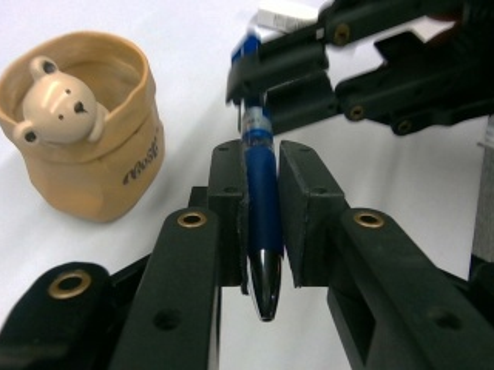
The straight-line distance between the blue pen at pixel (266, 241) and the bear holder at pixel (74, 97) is 9.7 centimeters.
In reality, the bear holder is 7.5 centimeters wide.
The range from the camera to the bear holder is 13.0 centimeters.
